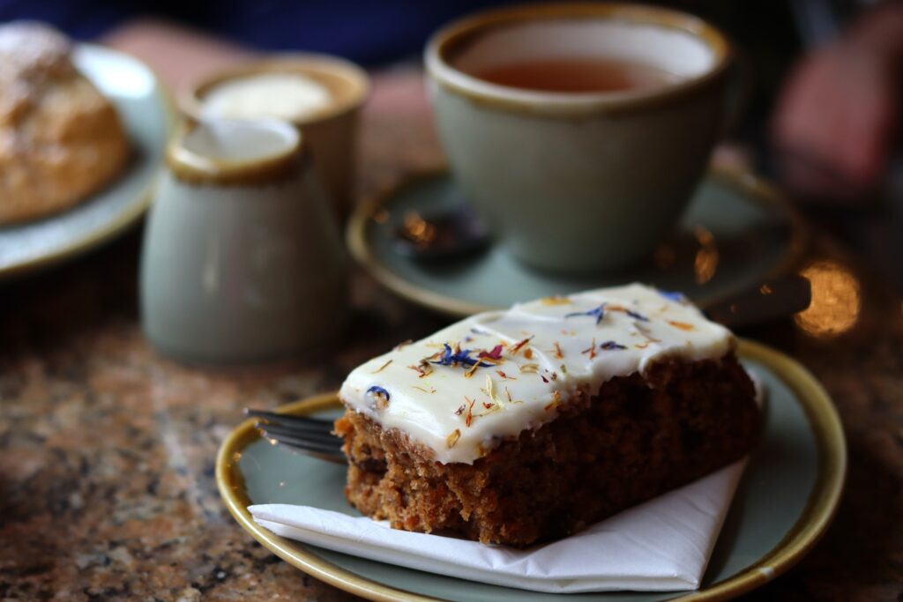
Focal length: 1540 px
**Question:** Is the spot at [308, 232] nearer the camera than the folded napkin @ [544, 568] is?
**Answer:** No

**Question:** Is the green ceramic plate @ [686, 260] nearer the camera than the white frosting @ [526, 366] is?
**Answer:** No

**Question:** what is distance of the silver fork @ [723, 310] to the camera
**Answer:** 45.9 centimeters

**Question:** Camera-to-spot at [318, 430] range?
**Answer:** 42.1 centimeters

**Question:** Distance of the spot at [655, 419] from camera < 19 centimeters?
**Answer:** No

**Question:** Work out how far the spot at [757, 466] is from the camera's viewpoint.
**Answer:** 41.9 centimeters

